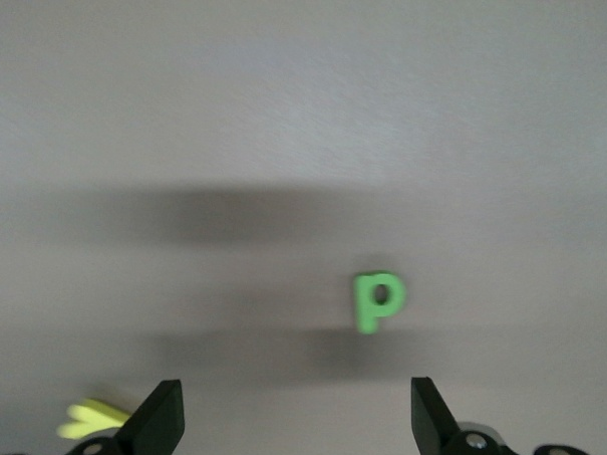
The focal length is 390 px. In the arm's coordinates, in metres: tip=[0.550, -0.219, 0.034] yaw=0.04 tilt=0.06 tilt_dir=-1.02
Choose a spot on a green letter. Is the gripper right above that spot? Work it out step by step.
Green letter: pixel (371, 308)
Going straight down, the gripper lands at: (299, 346)
Offset right in the image ~ 0.036 m
Offset up in the image ~ 0.022 m
Image right, in the arm's axes = (cos(yaw), sin(yaw)) = (cos(0.04), sin(0.04)) = (0.999, 0.040)
Image up, in the arm's axes = (-sin(yaw), cos(yaw)) = (-0.040, 0.999)
Move = offset right * image right + offset up * image up = 0.036 * (0.999, 0.040) + 0.022 * (-0.040, 0.999) = (0.035, 0.023) m
Goal = tip + move = (0.550, -0.219) + (0.035, 0.023) = (0.585, -0.196) m
Distance to move = sqrt(0.035**2 + 0.023**2) = 0.042 m
Lined up (within 0.02 m)? 0.042 >= 0.02, so no
